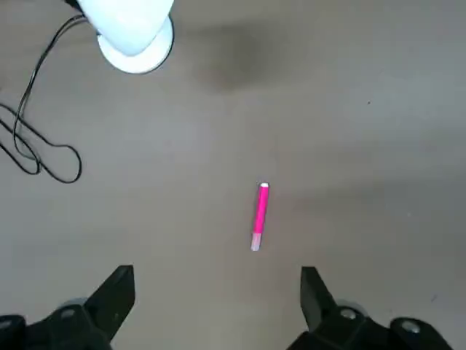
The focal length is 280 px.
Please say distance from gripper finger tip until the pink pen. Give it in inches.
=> 14.9 inches
